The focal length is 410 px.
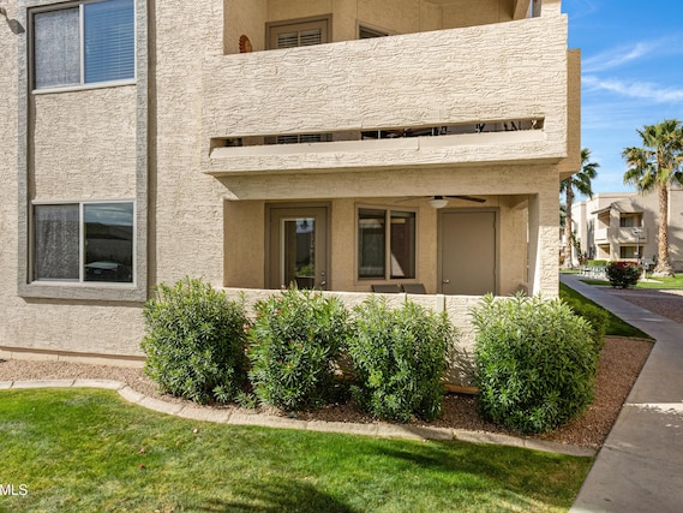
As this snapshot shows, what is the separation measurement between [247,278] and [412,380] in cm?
478

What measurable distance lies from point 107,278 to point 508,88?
29.3 ft

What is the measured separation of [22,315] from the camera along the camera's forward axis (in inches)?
371

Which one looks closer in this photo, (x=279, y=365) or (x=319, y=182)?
(x=279, y=365)

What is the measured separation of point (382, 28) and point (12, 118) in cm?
930

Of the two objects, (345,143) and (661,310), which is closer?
(345,143)

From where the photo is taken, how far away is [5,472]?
16.0ft

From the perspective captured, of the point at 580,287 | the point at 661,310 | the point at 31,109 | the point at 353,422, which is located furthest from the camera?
the point at 580,287

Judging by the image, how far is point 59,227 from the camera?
9.17 metres

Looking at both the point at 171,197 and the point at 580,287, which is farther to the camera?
the point at 580,287

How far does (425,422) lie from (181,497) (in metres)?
3.62

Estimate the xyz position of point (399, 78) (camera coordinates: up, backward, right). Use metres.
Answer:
(3.19, -7.45, 1.03)

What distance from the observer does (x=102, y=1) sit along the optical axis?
8935mm

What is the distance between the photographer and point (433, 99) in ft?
24.1

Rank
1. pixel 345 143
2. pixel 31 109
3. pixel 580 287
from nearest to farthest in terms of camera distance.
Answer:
pixel 345 143
pixel 31 109
pixel 580 287

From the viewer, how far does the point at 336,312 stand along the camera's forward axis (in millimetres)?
6822

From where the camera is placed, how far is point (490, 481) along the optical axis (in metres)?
4.89

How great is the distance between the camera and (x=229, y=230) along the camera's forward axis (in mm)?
8729

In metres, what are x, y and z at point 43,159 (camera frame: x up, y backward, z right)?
(2.23, -9.21, -6.85)

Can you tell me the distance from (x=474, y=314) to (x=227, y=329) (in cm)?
423

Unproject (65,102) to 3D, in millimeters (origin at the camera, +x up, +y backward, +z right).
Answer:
(3493, -9132, -6283)

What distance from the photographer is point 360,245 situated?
10.5m

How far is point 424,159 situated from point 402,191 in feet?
2.58
